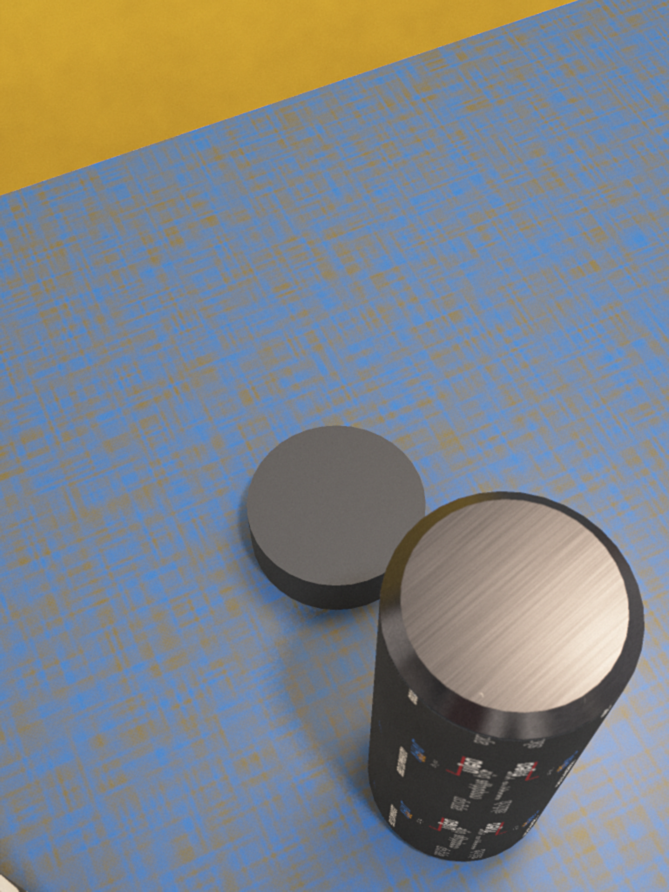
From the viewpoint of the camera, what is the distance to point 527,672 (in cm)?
22.5

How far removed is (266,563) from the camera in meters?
0.367

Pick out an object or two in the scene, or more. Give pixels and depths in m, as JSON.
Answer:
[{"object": "can", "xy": [494, 667], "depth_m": 0.226}]

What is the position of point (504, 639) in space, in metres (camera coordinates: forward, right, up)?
(0.228, 0.033, -0.038)

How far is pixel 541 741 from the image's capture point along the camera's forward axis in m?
0.225

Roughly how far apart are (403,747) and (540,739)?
0.154 ft

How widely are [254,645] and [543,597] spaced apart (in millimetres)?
155

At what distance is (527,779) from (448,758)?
20 millimetres

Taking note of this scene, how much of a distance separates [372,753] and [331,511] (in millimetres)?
84

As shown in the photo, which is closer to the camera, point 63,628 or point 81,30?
point 63,628

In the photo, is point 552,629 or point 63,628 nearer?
point 552,629

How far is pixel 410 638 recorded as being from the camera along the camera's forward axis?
229 mm

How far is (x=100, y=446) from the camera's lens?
0.405 meters

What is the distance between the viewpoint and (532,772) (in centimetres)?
24.7

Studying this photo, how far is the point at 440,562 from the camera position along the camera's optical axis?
0.237 metres

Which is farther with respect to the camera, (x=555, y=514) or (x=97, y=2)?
(x=97, y=2)

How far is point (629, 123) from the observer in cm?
47.7

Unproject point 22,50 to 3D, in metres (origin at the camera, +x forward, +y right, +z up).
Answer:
(0.530, -0.141, 0.179)
